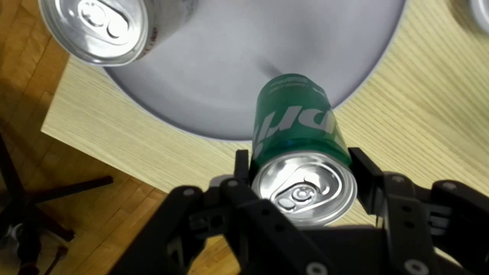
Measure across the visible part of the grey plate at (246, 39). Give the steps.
Real size: about 23.8 cm
Opposite edges: (105, 70), (372, 70)
Size in pixels = 372 - 105 = 267 px
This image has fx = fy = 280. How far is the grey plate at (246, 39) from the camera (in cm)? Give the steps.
Depth = focal length * real size / size in pixels = 280 * 23.8 / 267 = 25.0 cm
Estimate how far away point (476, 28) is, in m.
0.235
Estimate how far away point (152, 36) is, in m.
0.149
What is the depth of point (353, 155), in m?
0.155
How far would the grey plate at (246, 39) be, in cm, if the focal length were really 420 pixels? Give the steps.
Depth = focal length * real size / size in pixels = 420 * 23.8 / 267 = 37.4 cm
